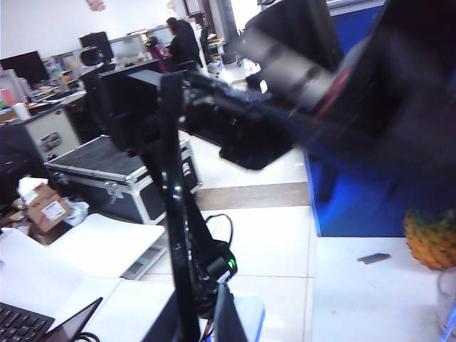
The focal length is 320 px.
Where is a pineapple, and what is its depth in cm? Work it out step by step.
Location: (431, 236)
Endpoints: (429, 217), (429, 267)
Apparent size = 267 − 217 = 50 px
Physical size ≈ 9.1 cm
Depth = focal length × physical size ÷ apparent size = 320 × 9.1 ÷ 50 = 58.2 cm
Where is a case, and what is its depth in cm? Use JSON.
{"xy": [112, 181], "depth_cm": 246.3}
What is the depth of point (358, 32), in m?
0.516
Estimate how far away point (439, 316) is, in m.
0.502
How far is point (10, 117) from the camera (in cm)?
347.2
